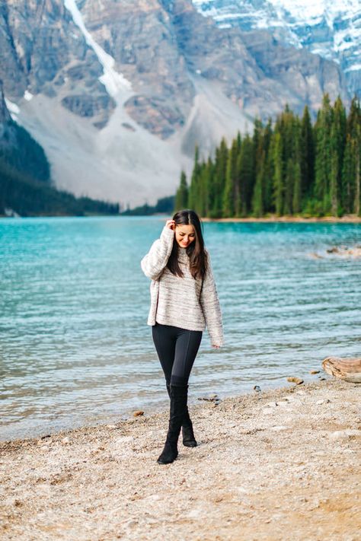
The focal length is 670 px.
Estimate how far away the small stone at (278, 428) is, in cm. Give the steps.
Endpoints: (270, 429), (287, 428)
True span: about 22.7 cm
Span in the image = sqrt((287 - 270)^2 + (429 - 428)^2) = 17 px
Distance from the camera = focal length * true span / span in the image = 670 * 22.7 / 17 = 894.6 cm
